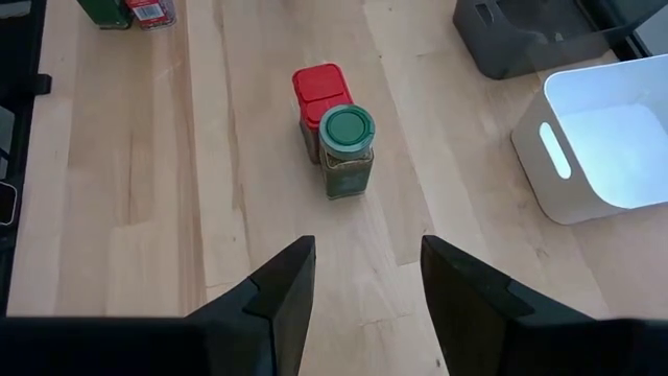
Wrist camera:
* **jaw alignment to the green-lidded jar seen at (347,123):** Left by 0.002 meters and up by 0.010 meters.
* **the green-lidded jar seen at (347,123) ahead of fingertips along the approach axis:** 0.175 meters.
